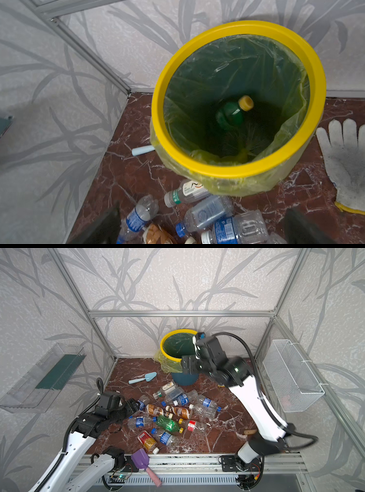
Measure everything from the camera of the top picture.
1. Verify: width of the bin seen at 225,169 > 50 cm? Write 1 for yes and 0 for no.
0
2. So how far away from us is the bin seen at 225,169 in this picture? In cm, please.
21.9
